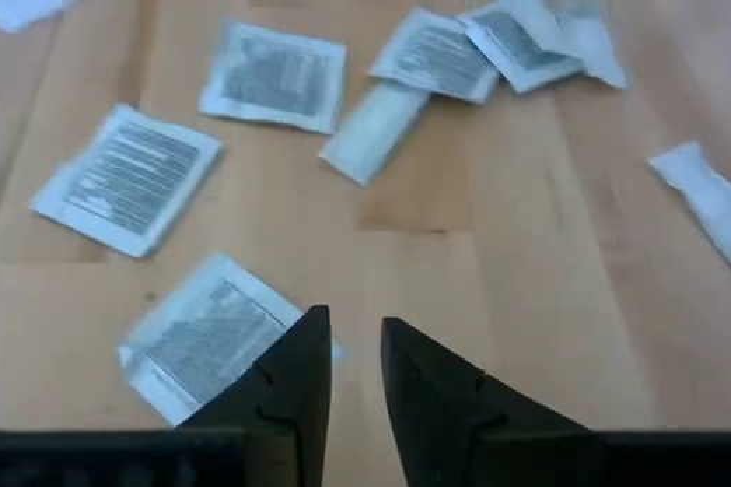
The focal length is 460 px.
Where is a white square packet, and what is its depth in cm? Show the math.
Location: (277, 70)
Edge pixels: (212, 65), (342, 94)
Apparent size = √((342 - 212)² + (94 - 65)²) = 133 px
Physical size ≈ 5.7 cm
Distance = focal length × physical size / apparent size = 460 × 5.7 / 133 = 19.7 cm
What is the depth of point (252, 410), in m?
0.063
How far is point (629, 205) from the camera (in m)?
0.172
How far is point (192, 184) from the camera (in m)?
0.169
